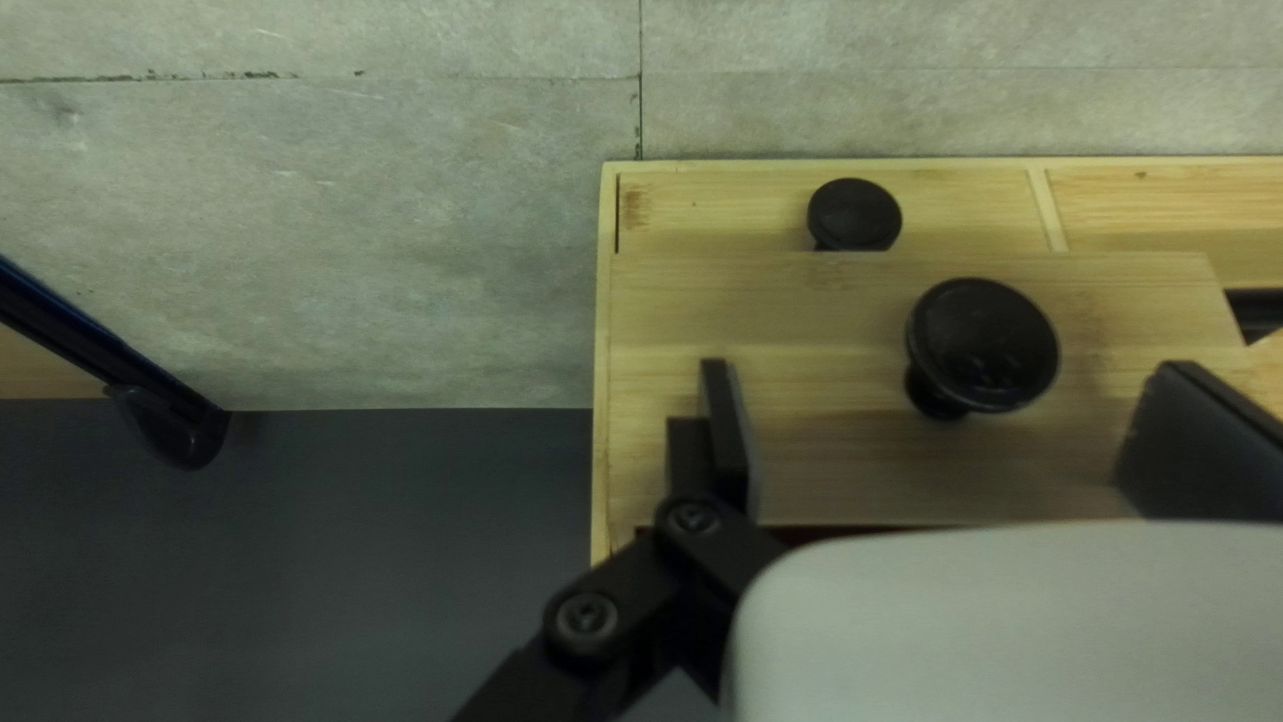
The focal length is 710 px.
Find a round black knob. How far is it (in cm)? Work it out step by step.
Pixel: (852, 209)
Opposite edges: (807, 214), (901, 214)
Size in pixels = 901 - 807 = 94 px
Real size ~ 3.0 cm
Depth = focal length * real size / size in pixels = 710 * 3.0 / 94 = 22.7 cm
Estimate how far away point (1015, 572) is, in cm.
7.6
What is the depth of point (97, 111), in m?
0.253
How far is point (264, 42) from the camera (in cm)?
22.7
